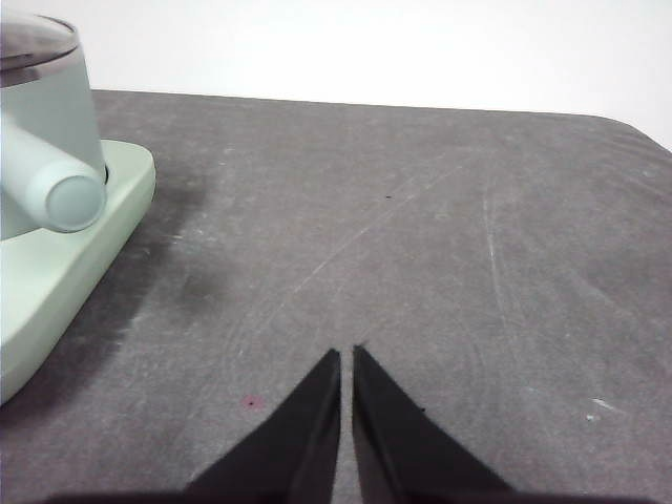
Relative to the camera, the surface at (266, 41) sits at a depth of 0.63m.
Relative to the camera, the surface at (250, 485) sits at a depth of 0.07m.
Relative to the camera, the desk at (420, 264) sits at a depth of 0.36m.
